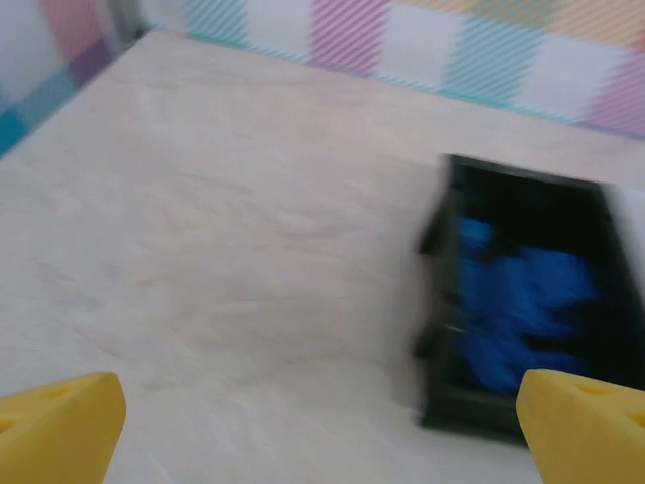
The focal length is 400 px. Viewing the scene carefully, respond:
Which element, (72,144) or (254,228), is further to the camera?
(72,144)

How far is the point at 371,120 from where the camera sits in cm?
43.2

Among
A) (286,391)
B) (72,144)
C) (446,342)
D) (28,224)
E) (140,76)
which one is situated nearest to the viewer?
(446,342)

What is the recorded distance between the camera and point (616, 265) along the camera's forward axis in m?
0.243

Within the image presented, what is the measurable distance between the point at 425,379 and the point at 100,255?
25.4 cm

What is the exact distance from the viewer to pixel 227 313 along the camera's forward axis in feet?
0.932

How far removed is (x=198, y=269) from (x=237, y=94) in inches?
9.19

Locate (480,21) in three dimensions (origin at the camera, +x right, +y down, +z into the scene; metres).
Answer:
(0.179, -0.242, 0.429)

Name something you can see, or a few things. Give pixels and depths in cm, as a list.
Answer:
- bare table (222, 232): 32.7 cm
- black bin (443, 403): 21.3 cm

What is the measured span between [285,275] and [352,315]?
59mm

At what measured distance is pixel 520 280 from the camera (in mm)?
261

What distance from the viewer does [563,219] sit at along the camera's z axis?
0.942ft

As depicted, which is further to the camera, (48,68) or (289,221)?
(48,68)

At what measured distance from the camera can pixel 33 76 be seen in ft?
1.434

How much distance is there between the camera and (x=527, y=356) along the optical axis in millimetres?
240

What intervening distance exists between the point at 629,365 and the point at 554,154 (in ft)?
0.895

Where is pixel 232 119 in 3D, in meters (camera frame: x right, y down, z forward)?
(-0.089, -0.130, 0.415)

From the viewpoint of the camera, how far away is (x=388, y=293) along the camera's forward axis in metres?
0.304
